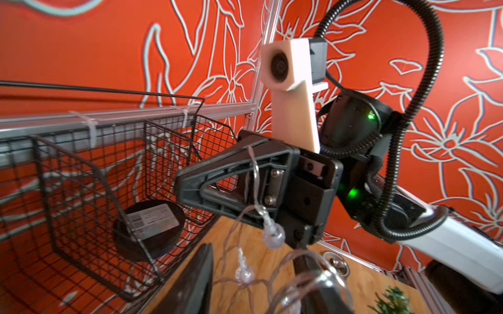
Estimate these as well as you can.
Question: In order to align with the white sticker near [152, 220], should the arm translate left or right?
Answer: left

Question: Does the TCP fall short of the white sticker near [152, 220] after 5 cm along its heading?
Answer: yes

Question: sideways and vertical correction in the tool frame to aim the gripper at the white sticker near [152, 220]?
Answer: left 13.3 cm / down 9.2 cm

